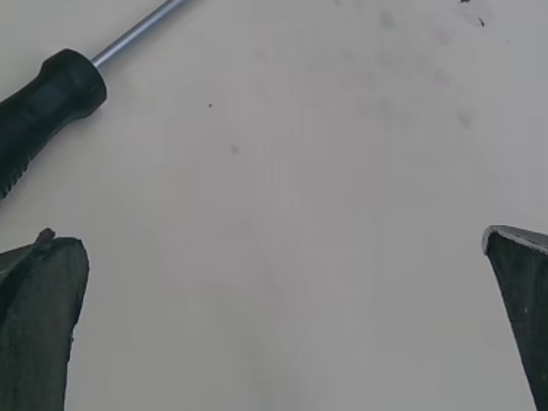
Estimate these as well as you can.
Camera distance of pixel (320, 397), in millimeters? About 164 mm.
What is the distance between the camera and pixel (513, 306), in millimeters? About 94 mm.
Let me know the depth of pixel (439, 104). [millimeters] About 222 mm.
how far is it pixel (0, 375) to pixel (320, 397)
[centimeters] About 11.5 cm.
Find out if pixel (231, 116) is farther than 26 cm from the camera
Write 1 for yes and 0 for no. 0
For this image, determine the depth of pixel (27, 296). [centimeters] About 7.2 cm.
